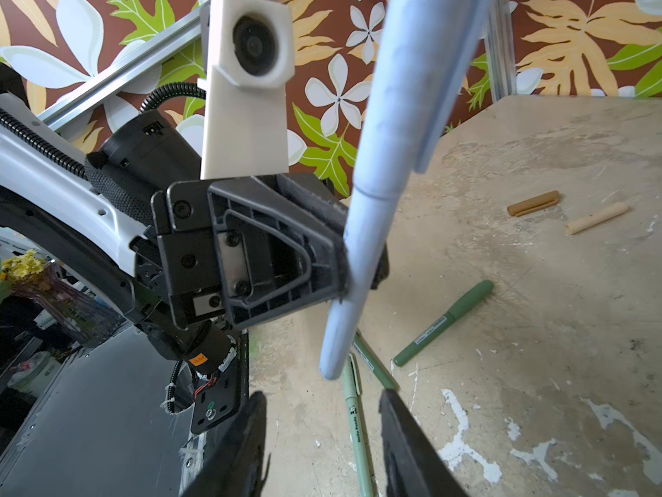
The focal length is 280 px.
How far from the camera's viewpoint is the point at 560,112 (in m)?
0.510

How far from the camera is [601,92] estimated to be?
20.51 inches

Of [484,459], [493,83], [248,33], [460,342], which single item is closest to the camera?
[248,33]

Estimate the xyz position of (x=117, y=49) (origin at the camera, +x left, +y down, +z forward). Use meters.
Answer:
(0.368, -0.320, 0.465)

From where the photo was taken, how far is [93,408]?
51.8 centimetres

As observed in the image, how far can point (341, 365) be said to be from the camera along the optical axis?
0.103 metres

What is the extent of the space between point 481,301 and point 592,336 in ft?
0.302

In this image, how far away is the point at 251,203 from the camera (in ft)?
0.341

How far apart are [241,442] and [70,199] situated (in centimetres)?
26.2

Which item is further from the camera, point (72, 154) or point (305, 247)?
point (72, 154)

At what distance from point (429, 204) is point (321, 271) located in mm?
451

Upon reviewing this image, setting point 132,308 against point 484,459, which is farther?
point 132,308

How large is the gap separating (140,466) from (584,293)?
1.842ft

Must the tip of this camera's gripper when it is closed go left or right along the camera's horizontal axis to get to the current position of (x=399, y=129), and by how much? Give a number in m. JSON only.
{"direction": "right", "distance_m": 0.018}

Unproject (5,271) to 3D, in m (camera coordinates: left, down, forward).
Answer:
(0.722, 0.048, 0.592)

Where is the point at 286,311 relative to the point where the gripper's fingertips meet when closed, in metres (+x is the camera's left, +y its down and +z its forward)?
(0.012, -0.028, 0.009)

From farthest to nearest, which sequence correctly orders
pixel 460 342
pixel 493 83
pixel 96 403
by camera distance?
pixel 493 83 → pixel 96 403 → pixel 460 342

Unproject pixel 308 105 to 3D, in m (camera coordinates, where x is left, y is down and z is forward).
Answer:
(0.050, -0.285, 0.592)

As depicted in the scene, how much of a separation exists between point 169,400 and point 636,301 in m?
0.581

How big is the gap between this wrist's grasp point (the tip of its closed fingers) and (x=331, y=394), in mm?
253

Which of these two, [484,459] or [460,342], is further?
[460,342]

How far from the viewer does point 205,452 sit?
1.117 feet

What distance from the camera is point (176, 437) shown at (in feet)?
1.236

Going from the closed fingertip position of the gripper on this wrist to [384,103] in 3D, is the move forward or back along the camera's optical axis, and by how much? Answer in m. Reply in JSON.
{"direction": "back", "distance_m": 0.040}

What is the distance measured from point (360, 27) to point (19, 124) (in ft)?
1.844

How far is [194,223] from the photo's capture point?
12.4 cm

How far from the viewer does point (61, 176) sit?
225 mm
